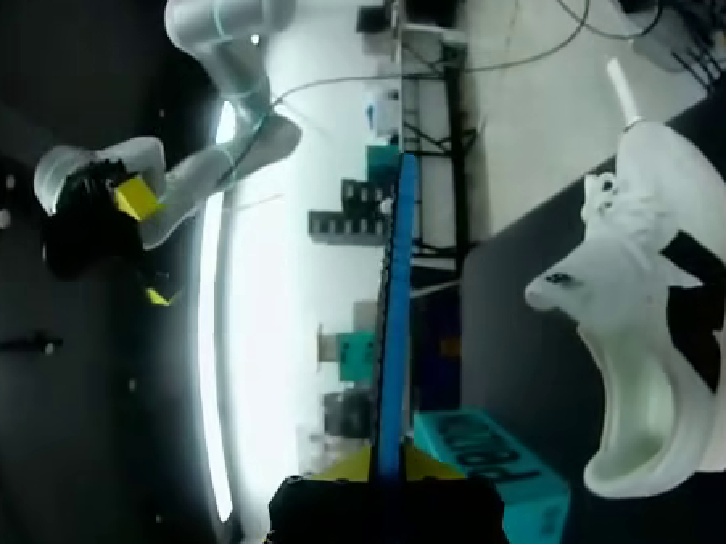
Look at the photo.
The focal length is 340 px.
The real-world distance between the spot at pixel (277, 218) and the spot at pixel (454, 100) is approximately 234cm.
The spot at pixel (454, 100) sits 343cm from the camera.
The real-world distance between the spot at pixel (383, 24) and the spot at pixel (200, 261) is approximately 345cm.
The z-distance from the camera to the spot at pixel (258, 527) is 295cm.
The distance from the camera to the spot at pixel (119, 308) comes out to 250cm.
